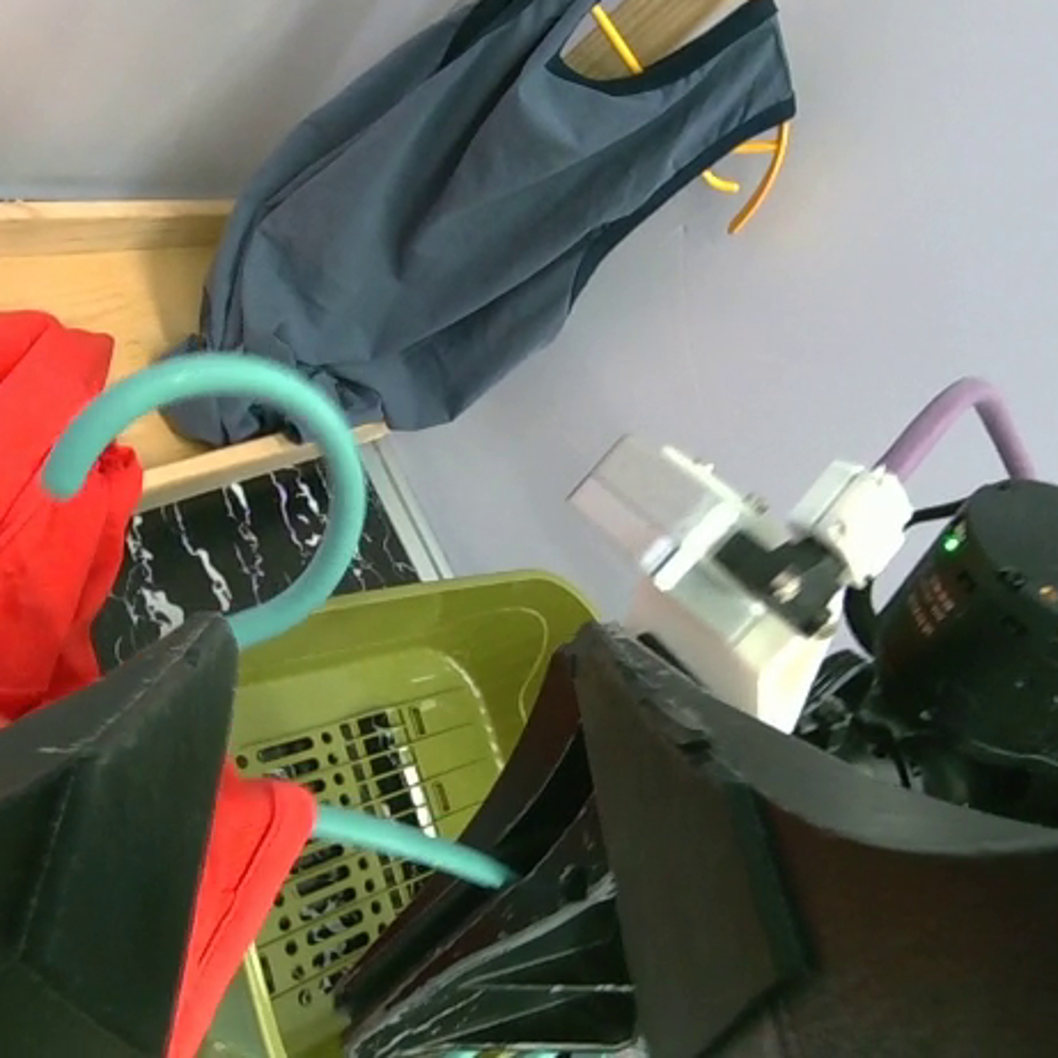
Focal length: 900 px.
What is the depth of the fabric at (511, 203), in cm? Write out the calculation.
True size ≈ 21.9 cm
Edges: (380, 62), (585, 282)
Apparent size = sqrt((585 - 380)^2 + (282 - 62)^2) = 301 px
Depth = focal length * true size / apparent size = 900 * 21.9 / 301 = 65.5 cm
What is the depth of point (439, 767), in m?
0.736
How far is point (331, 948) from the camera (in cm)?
61.6
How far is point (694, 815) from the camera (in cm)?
9.0
